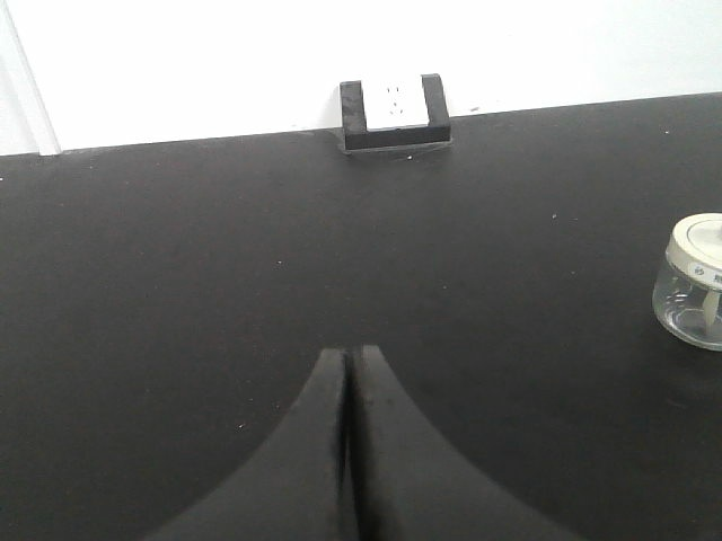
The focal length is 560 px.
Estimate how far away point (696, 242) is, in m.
0.399
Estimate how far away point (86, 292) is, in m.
0.529
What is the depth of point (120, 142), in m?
0.823
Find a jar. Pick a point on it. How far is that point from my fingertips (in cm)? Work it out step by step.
Where the fingertips would meet: at (349, 384), depth: about 12.0 cm
Jar: at (688, 287), depth: about 40.2 cm
Ahead = object depth - fingertip depth = 40.2 - 12.0 = 28.2 cm
Right of the fingertips: about 24.3 cm
Down from the fingertips: about 0.0 cm
Distance = sqrt(ahead^2 + right^2 + down^2) = sqrt(28.2^2 + 24.3^2 + 0.0^2) = 37.2 cm
